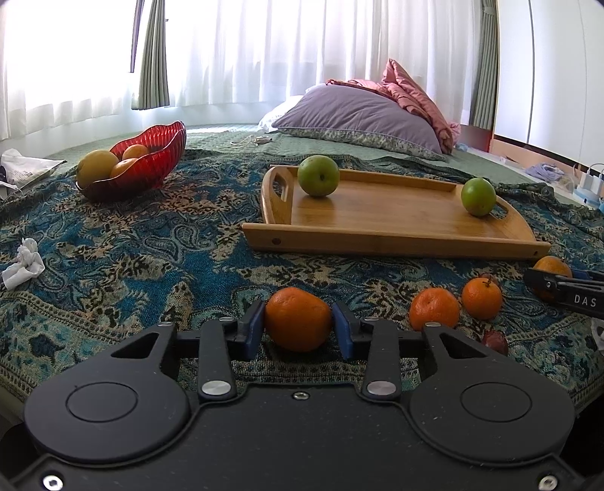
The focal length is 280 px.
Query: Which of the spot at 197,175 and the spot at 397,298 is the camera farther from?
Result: spot at 197,175
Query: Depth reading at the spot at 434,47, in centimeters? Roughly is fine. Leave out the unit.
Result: 136
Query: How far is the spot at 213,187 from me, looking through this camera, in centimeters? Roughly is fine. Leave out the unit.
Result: 40
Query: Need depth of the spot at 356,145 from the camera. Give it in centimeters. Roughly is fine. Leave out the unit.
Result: 102
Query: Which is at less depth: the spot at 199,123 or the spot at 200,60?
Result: spot at 200,60
